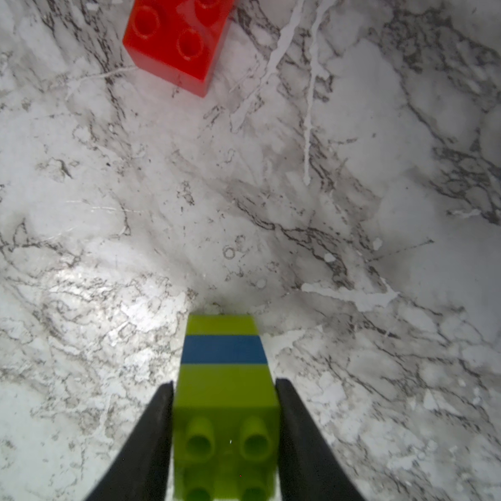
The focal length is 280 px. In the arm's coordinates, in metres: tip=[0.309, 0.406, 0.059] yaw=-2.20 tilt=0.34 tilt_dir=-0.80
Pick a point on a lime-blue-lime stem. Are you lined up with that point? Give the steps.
Lime-blue-lime stem: at (224, 349)
Spot straight below the gripper: (223, 401)
Error right in the image: about 0.001 m
Error up in the image: about 0.011 m
Image right, in the arm's axes = (cos(yaw), sin(yaw)) = (cos(-2.20), sin(-2.20)) = (-0.589, -0.808)
Image up, in the arm's axes = (-sin(yaw), cos(yaw)) = (0.808, -0.589)
Move = error right * image right + error up * image up = 0.001 * (-0.589, -0.808) + 0.011 * (0.808, -0.589) = (0.008, -0.007) m
Target = tip + move = (0.309, 0.406) + (0.008, -0.007) = (0.317, 0.399) m
Distance to move = sqrt(0.008^2 + (-0.007)^2) = 0.011 m
Lined up (within 0.02 m)? 0.011 < 0.02, so yes
